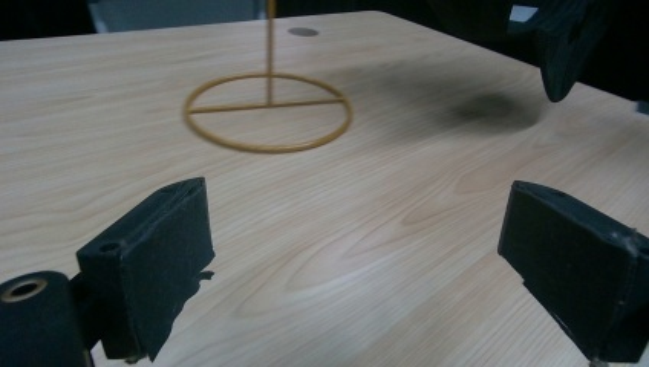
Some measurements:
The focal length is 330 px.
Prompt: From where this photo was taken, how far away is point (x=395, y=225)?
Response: Around 218 mm

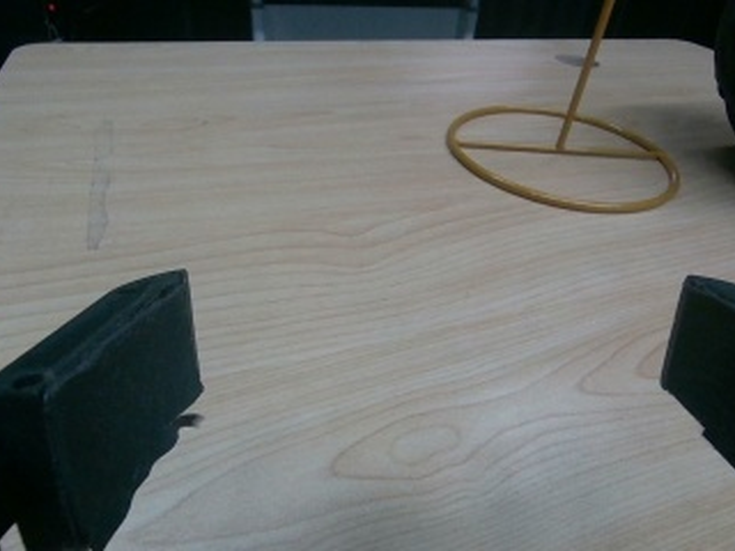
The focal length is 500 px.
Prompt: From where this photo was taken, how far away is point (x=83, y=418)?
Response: Around 63 mm

